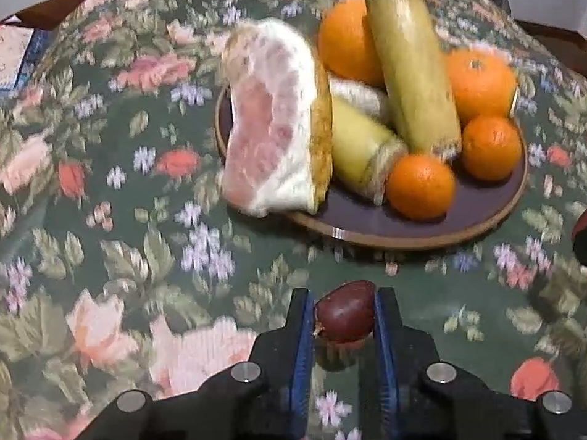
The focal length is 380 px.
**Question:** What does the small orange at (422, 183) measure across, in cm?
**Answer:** 3.2 centimetres.

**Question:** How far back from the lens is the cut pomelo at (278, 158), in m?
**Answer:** 0.162 metres.

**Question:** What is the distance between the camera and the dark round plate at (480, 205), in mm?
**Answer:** 197 millimetres.

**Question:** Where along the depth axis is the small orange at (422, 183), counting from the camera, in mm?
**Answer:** 173 millimetres.

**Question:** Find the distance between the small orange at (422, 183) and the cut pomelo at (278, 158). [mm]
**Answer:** 66 millimetres.

